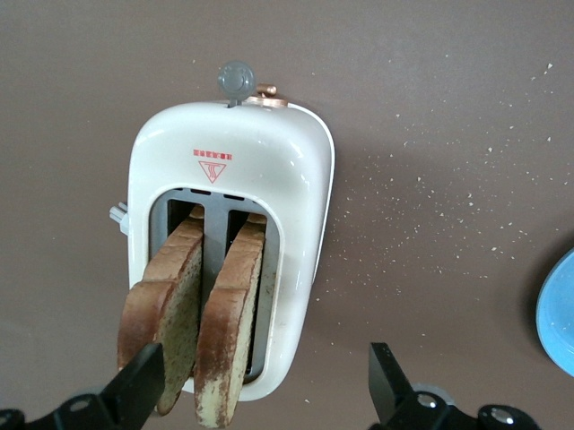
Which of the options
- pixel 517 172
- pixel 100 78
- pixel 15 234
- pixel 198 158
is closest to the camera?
pixel 198 158

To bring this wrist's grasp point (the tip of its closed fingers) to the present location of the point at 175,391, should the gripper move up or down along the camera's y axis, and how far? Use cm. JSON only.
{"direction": "down", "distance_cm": 4.8}

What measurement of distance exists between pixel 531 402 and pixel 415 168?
1.059 ft

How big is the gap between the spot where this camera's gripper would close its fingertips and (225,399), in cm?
4.1

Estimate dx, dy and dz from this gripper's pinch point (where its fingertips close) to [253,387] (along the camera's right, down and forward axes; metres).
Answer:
(-0.017, 0.063, 0.093)

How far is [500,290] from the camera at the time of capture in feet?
1.228

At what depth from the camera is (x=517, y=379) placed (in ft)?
1.330

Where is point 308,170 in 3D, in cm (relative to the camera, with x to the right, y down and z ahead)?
(1.1, -2.8, 20.6)

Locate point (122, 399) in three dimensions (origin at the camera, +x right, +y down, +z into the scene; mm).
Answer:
(-56, 60, 114)

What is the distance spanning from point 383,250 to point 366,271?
0.032m

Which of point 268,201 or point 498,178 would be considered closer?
point 268,201

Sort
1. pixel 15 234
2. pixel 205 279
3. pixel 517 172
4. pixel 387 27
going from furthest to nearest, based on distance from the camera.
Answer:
pixel 15 234
pixel 517 172
pixel 387 27
pixel 205 279

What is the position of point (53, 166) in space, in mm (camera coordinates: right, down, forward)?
(-277, -62, 403)

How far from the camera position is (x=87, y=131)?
1.259ft

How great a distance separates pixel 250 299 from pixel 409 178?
0.222 meters

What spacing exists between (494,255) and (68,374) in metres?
0.597

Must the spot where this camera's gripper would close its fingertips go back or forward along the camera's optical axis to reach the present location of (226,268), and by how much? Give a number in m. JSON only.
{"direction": "forward", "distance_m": 0.026}

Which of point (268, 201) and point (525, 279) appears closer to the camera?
point (268, 201)

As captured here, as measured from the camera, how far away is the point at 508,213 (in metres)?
0.348

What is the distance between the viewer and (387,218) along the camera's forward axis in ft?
1.206

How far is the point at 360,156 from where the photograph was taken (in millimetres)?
351

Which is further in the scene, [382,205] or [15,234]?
[15,234]

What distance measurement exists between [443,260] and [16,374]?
63.4 cm

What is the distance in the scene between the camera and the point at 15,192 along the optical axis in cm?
42.2

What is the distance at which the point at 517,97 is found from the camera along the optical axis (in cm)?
31.4

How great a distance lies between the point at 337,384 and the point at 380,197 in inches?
10.00

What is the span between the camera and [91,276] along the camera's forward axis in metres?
0.446
